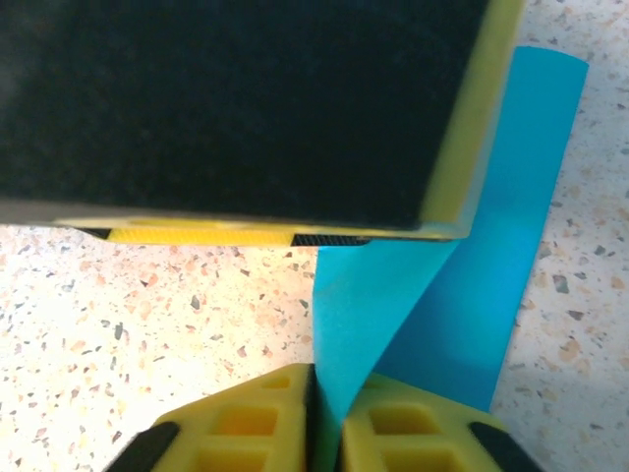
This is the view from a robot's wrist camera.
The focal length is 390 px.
(1) Roughly how far is pixel column 581, row 28 from pixel column 530, row 67 in the actual scene? Use m.
Solution: Around 0.023 m, point to point.
(2) How far into the scene is pixel column 88, row 250, counting from the camera? Use m.
Solution: It's 0.131 m away.
(3) is the camera less than 0.3 m away from pixel column 530, row 67
Solution: Yep.
(4) Where along the depth axis is pixel column 556, row 401, counting from the camera? Use m.
Solution: 0.085 m from the camera.
(5) Let me know the depth of pixel column 7, row 351. Use m.
Solution: Depth: 0.125 m.
